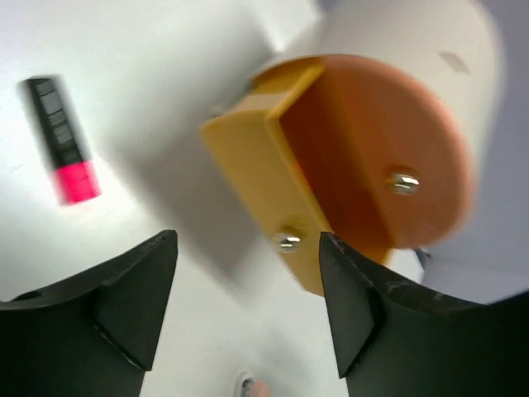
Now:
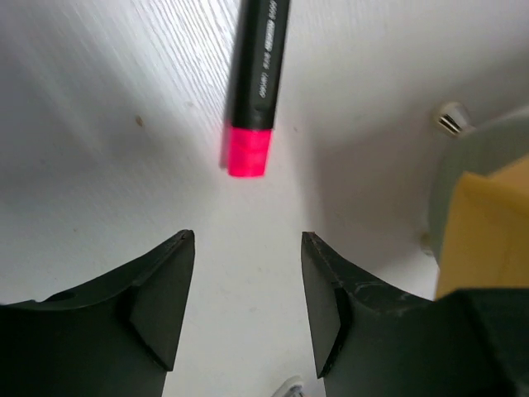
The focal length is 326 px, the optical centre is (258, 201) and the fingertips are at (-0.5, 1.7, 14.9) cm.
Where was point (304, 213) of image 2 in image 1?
[154, 216]
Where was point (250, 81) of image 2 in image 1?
[52, 137]
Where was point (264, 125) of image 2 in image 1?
[78, 160]
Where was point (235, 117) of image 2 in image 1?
[56, 164]
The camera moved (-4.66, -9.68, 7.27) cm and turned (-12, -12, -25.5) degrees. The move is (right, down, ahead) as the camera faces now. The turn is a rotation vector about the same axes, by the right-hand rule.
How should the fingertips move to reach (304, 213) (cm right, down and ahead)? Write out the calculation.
In image 1: (154, 216)
Lens distortion: small
Corrected for the turn = (154, 216) rotated by (12, 12, 25.5) degrees = (240, 119)
Shift in y = 119 - 213 = -94 px
Pixels from centre = 119 - 201 = -82 px
Depth = (focal length * move down - pixels from centre * move ahead) / shift = (326 * (-9.68) - (-82) * 7.27) / (-94) = (-3155.68 - (-596.14)) / (-94) = -2559.54 / (-94) = 27.2 cm
Right of the camera = (x - centre x) * depth / focal length = (304 - 258) * 27.2 / 326 = 3.8 cm
Down from the camera = (y - centre y) * depth / focal length = (213 - 201) * 27.2 / 326 = 1.0 cm
From the fingertips = (right, down, depth) - fingertips = (3.8, 1.0, 27.2) - (-0.5, 1.7, 14.9) = (4.3, -0.7, 12.3) cm
Would closing now pinch that exact spot? no
